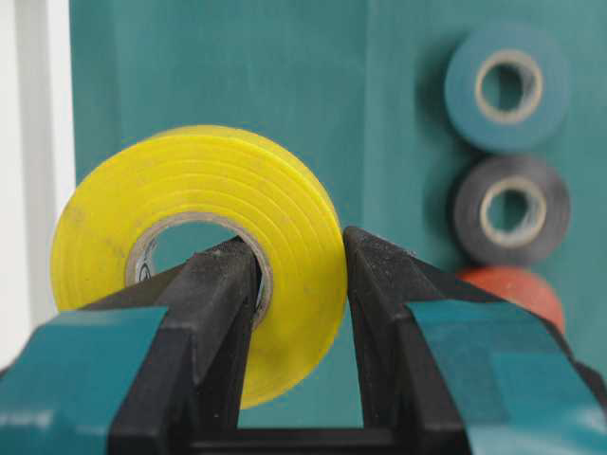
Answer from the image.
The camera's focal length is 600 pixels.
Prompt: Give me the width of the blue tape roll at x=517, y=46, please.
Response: around 69 millimetres

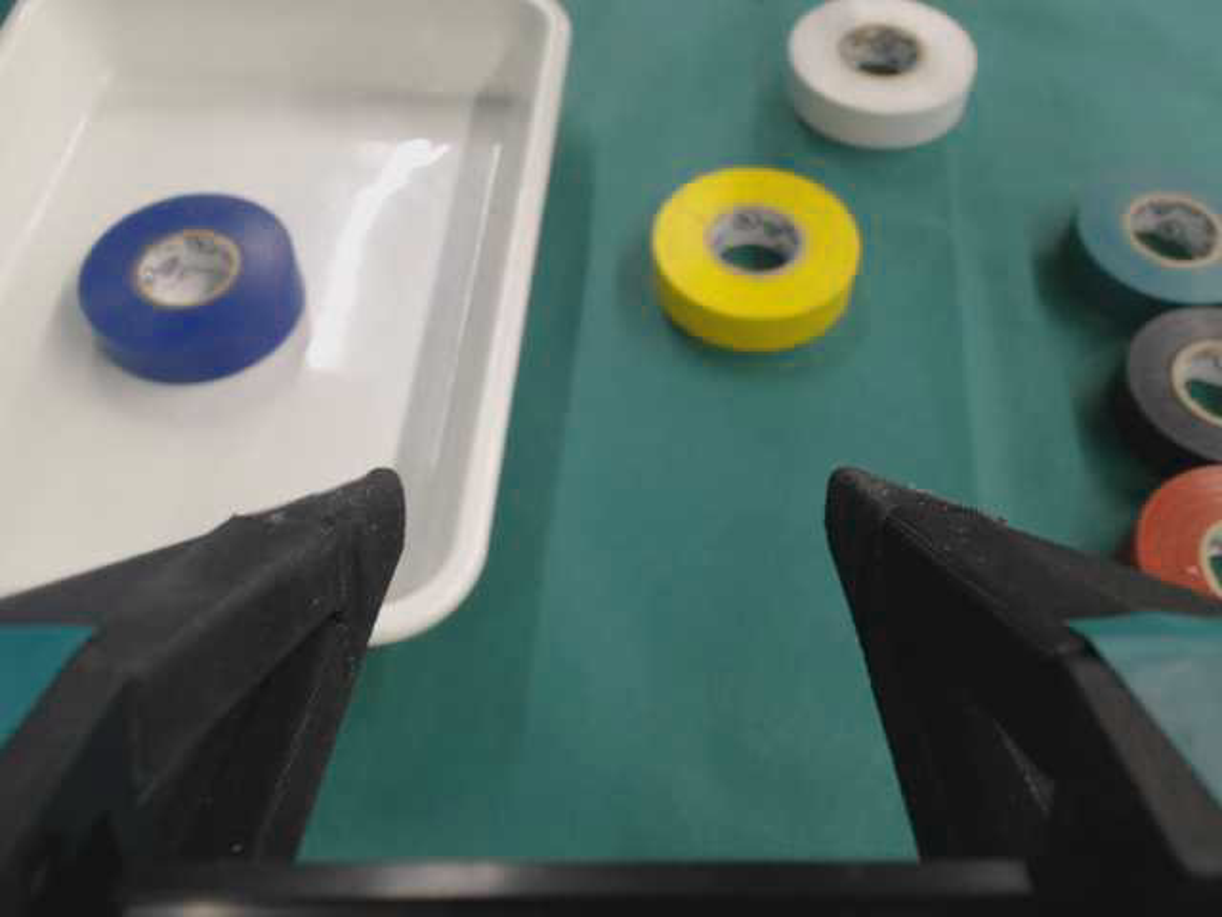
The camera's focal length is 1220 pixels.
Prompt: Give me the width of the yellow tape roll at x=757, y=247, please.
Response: around 72 millimetres

